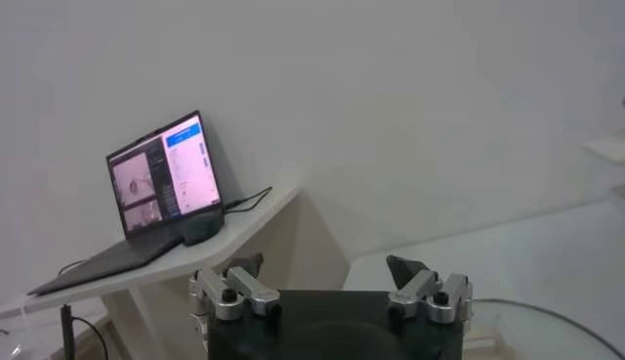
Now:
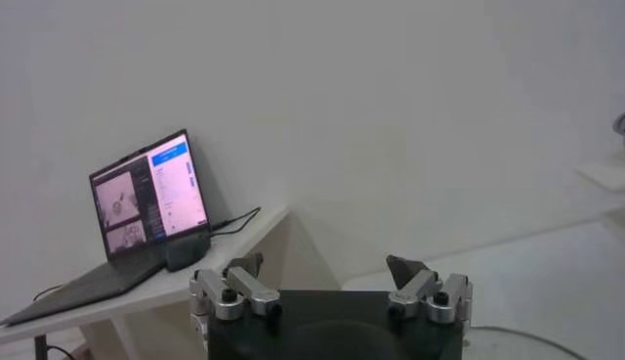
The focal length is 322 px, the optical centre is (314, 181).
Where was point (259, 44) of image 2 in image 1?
[269, 24]
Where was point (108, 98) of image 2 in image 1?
[123, 80]
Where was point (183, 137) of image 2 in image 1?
[196, 118]
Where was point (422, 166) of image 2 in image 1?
[431, 146]
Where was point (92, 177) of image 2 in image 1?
[109, 158]
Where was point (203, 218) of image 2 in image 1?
[216, 197]
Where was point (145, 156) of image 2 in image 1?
[160, 137]
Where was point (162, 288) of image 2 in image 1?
[178, 261]
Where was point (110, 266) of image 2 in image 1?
[128, 243]
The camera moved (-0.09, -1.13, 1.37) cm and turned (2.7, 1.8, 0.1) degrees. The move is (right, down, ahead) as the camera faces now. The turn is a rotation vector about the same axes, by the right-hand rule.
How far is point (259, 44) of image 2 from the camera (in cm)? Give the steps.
Match in image 1: (269, 24)
Lens distortion: small
Corrected for the turn = (269, 24) rotated by (-2.7, -1.8, -0.1) degrees = (259, 42)
Parallax in y = 42 - 44 = -2 px, too small to triangulate
Estimated depth ≈ 67.6 cm
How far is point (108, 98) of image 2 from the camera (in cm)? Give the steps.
Match in image 1: (123, 80)
Lens distortion: small
Corrected for the turn = (123, 80) rotated by (-2.7, -1.8, -0.1) degrees = (112, 95)
Parallax in x = 112 - 108 = 4 px, too small to triangulate
Estimated depth ≈ 81.7 cm
